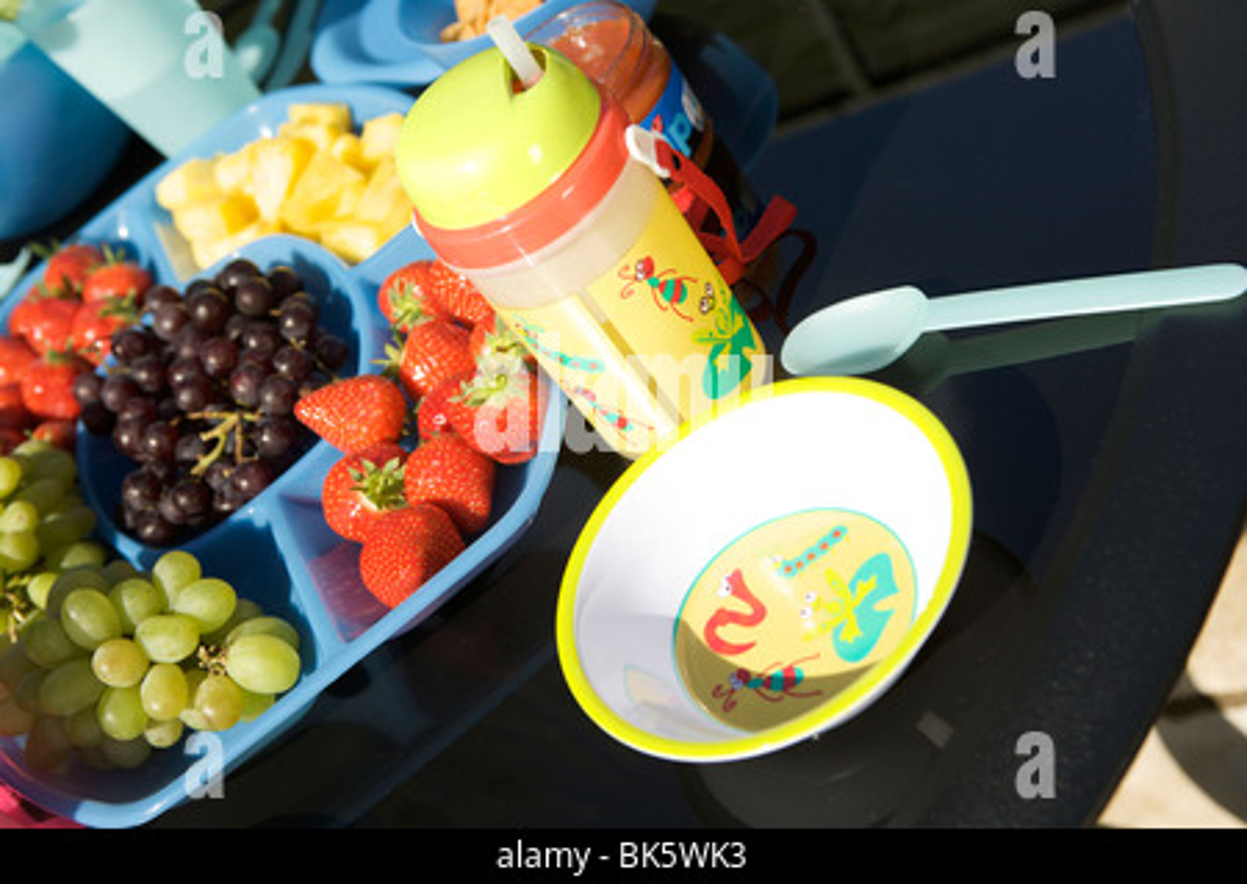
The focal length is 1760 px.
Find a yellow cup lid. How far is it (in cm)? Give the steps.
Location: (494, 137)
Edge pixels: (405, 189), (591, 81)
Size in pixels = sqrt((591 - 405)^2 + (189 - 81)^2) = 215 px
Physical size: about 6.7 cm
Distance from the camera = focal length * physical size / size in pixels = 1760 * 6.7 / 215 = 54.8 cm
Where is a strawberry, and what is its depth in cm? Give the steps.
Location: (356, 411)
Edge pixels: (295, 414), (405, 411)
Size in pixels = sqrt((405 - 295)^2 + (414 - 411)^2) = 110 px
Physical size: about 4.4 cm
Distance from the camera = focal length * physical size / size in pixels = 1760 * 4.4 / 110 = 70.4 cm
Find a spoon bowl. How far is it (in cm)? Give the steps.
Location: (857, 333)
Edge pixels: (785, 361), (926, 303)
Size in pixels = sqrt((926 - 785)^2 + (361 - 303)^2) = 152 px
Physical size: about 5.6 cm
Distance from the camera = focal length * physical size / size in pixels = 1760 * 5.6 / 152 = 64.8 cm
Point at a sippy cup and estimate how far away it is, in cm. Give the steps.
Location: (575, 242)
Edge pixels: (447, 76), (702, 408)
Size in pixels = sqrt((702 - 447)^2 + (408 - 76)^2) = 419 px
Physical size: about 13.5 cm
Distance from the camera = focal length * physical size / size in pixels = 1760 * 13.5 / 419 = 56.7 cm
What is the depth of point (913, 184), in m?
0.697
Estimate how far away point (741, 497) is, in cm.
62.7
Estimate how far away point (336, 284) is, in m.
0.798
